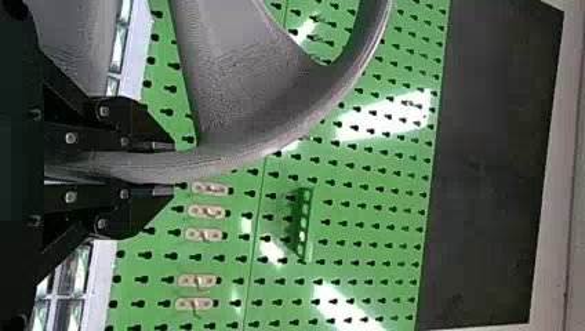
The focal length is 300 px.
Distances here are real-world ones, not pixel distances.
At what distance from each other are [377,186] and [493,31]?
2.395 ft

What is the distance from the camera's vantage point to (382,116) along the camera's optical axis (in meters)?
0.803

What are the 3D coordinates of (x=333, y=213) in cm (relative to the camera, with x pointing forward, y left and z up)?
(75.0, -9.9, -11.2)

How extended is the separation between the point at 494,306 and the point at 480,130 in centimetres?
62.4

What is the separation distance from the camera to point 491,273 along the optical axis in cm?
103.5

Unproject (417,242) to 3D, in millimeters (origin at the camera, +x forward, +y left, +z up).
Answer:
(840, -349, -209)

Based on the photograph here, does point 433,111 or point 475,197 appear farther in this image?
point 475,197

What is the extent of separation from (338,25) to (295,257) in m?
0.590

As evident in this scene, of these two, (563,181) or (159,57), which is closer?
(159,57)

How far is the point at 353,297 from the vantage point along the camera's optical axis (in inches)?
30.29

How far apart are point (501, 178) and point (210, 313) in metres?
1.039

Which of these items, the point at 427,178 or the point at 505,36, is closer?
the point at 427,178

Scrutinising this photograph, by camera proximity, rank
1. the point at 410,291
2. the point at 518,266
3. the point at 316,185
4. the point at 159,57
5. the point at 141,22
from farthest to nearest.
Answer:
the point at 518,266, the point at 410,291, the point at 316,185, the point at 159,57, the point at 141,22

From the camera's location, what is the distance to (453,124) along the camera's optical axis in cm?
96.3

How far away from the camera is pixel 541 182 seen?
1.120 meters

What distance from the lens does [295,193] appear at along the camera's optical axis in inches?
28.22

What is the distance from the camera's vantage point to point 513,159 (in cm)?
106.4

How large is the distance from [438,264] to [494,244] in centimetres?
26.6

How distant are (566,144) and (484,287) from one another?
715 mm

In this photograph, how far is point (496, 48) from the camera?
40.03 inches

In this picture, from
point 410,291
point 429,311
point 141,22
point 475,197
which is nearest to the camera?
point 141,22

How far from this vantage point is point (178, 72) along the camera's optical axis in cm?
62.8

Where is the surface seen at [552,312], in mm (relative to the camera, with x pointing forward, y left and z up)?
(1173, -1028, -573)
